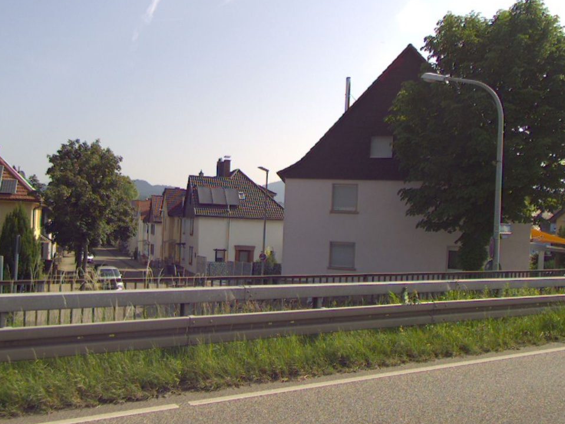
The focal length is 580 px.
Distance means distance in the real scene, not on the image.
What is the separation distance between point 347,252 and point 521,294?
2164 centimetres

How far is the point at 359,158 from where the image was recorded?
31.6 m

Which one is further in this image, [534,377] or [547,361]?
[547,361]

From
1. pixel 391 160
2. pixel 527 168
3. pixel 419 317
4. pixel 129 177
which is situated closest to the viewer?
pixel 419 317

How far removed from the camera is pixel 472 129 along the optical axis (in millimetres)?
24518

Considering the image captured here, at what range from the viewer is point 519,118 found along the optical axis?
24.4m

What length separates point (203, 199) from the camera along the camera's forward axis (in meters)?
53.0

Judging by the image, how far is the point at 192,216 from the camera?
5370cm

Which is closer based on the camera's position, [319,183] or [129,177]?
[129,177]

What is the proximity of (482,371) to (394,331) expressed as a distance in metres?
1.15

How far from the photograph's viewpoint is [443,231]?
31246mm

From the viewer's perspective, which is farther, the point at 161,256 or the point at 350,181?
the point at 161,256

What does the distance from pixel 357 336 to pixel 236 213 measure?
152 feet

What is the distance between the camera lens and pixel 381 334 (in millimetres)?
7811

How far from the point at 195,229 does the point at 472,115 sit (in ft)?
105

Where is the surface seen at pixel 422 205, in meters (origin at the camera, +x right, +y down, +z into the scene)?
(6.13, -0.25, 27.49)

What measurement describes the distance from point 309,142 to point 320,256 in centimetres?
583

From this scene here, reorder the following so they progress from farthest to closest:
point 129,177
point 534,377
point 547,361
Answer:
1. point 129,177
2. point 547,361
3. point 534,377

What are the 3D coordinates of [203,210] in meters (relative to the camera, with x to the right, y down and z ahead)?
(-7.19, -0.13, 52.12)

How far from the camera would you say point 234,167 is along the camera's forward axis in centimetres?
5720

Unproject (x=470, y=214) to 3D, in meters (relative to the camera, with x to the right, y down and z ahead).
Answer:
(7.94, 0.13, 26.76)

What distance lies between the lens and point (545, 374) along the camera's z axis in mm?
7183

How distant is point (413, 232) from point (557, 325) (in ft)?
69.3
